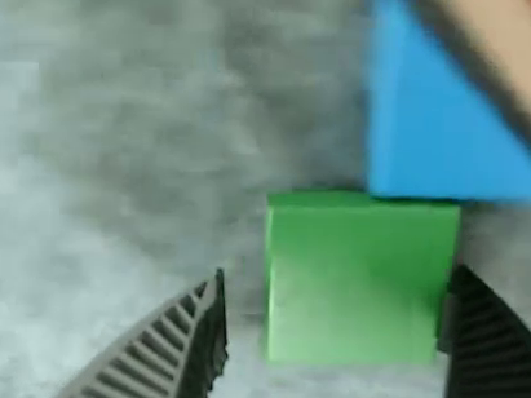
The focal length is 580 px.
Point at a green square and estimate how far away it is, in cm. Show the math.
Position in the image: (359, 265)
Endpoints: (267, 277), (447, 279)
Size in pixels = √((447 − 267)² + (279 − 277)²) = 180 px
Actual size ≈ 3.4 cm
Distance from the camera = focal length × actual size / size in pixels = 580 × 3.4 / 180 = 11.0 cm
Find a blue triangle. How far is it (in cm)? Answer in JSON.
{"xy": [443, 144], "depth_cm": 9.9}
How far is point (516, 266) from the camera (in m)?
0.122
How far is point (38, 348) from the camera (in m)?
0.129
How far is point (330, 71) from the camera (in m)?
0.103
